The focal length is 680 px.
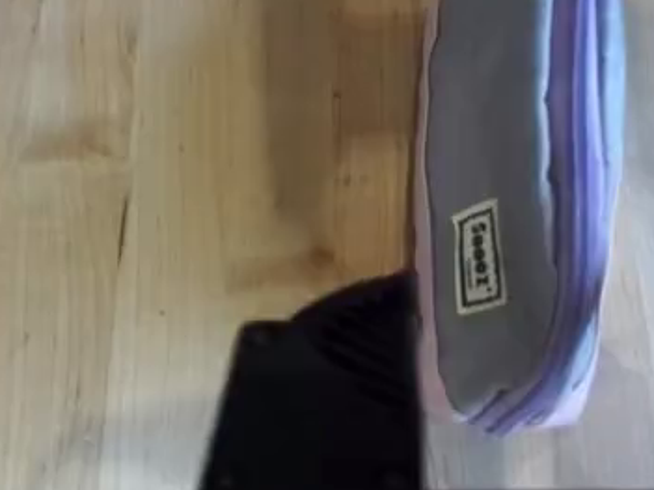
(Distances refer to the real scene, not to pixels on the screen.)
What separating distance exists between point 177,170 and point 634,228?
0.209 metres

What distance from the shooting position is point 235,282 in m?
0.293

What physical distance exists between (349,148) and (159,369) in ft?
0.419

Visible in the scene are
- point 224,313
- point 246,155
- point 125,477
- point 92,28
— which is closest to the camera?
point 125,477

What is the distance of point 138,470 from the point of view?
0.879ft

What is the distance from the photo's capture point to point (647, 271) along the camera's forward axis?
0.969 feet

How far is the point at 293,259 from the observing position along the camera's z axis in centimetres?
29.7

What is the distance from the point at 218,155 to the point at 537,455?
0.189 m

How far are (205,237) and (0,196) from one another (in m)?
0.089

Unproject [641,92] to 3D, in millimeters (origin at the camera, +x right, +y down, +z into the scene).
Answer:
(157, -76, 327)

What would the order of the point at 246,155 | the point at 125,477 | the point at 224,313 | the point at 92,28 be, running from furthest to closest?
the point at 92,28
the point at 246,155
the point at 224,313
the point at 125,477

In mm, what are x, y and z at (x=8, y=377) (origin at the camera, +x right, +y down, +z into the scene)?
(-125, 53, 280)

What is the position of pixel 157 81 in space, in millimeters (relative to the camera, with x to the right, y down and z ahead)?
(-78, -76, 325)

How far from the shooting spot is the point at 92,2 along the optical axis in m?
0.339

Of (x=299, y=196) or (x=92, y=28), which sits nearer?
(x=299, y=196)

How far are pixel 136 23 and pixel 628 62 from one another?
242mm

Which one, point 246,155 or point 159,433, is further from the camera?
point 246,155

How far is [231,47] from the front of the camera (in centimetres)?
33.2

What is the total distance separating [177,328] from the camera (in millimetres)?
287

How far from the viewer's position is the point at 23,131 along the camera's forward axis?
1.037ft

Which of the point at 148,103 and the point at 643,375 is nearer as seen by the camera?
the point at 643,375

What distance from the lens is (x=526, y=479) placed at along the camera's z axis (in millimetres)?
266

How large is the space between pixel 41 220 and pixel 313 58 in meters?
0.142
